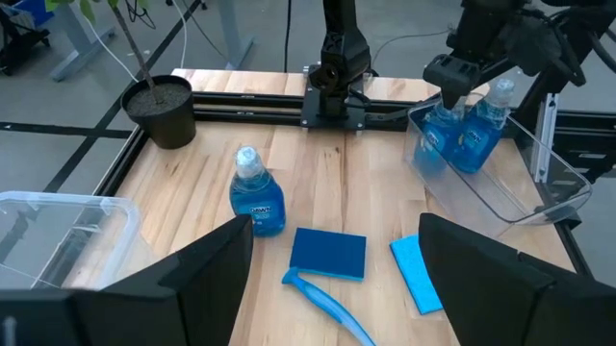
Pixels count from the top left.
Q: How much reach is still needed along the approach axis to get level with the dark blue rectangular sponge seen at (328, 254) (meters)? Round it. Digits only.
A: 0.28
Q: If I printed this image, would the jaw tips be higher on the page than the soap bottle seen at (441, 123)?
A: no
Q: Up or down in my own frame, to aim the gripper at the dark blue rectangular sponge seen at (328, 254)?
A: down
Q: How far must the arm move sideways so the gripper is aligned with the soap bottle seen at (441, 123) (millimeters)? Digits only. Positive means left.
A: -191
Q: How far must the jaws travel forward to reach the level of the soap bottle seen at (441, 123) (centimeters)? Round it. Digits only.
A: 38
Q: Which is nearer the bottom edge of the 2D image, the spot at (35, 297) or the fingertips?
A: the spot at (35, 297)
